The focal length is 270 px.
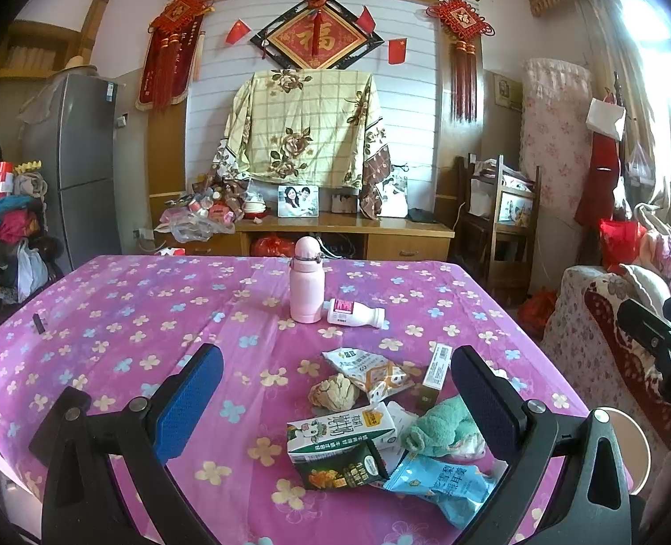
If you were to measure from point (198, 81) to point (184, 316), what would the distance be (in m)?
1.76

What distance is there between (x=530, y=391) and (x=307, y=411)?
36.7 centimetres

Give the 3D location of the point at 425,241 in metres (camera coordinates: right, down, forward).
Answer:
(0.533, -0.187, 1.550)

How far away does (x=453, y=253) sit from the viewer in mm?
1810

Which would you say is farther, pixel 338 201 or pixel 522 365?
pixel 338 201

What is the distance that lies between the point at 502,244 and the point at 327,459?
1.66m

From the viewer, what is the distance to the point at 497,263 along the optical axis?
4.551ft

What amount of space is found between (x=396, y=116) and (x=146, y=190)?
6.160 feet

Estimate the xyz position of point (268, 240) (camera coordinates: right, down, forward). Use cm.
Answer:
(-39.6, -19.0, 156.2)

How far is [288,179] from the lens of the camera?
63.08 inches

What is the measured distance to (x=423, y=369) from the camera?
416 millimetres

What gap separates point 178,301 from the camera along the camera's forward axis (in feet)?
1.92

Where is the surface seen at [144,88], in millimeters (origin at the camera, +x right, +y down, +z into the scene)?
(-1405, -1357, 1283)

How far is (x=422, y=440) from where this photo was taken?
23.2cm

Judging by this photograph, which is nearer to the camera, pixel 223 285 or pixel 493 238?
pixel 223 285

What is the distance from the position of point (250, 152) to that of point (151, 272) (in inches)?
42.93

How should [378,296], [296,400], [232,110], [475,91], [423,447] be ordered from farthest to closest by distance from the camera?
[475,91] → [232,110] → [378,296] → [296,400] → [423,447]

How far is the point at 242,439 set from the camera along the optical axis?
280mm

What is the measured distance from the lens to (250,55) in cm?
133.1

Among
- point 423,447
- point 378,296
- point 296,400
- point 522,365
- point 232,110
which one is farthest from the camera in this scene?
point 232,110

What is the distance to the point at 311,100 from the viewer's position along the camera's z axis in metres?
1.39

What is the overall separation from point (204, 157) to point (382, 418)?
74.19 inches

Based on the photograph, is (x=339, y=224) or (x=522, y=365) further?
(x=339, y=224)
